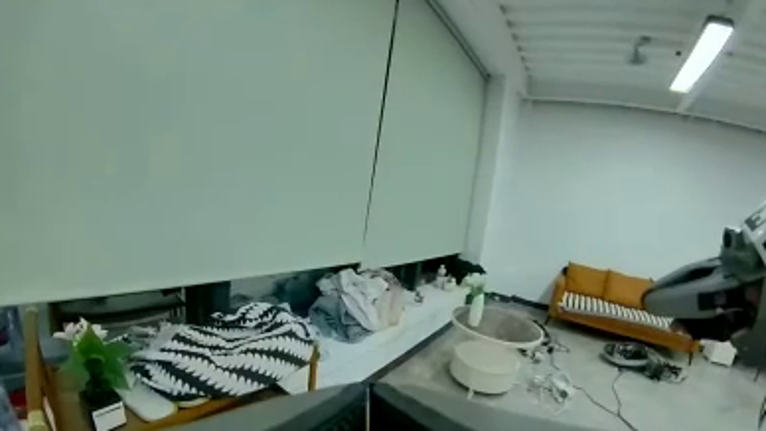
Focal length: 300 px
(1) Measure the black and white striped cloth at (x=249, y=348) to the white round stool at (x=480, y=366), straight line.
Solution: 1554 millimetres
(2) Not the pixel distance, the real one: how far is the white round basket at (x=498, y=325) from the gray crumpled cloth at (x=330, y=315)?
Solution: 1091 millimetres
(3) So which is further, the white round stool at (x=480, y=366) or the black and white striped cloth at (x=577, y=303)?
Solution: The black and white striped cloth
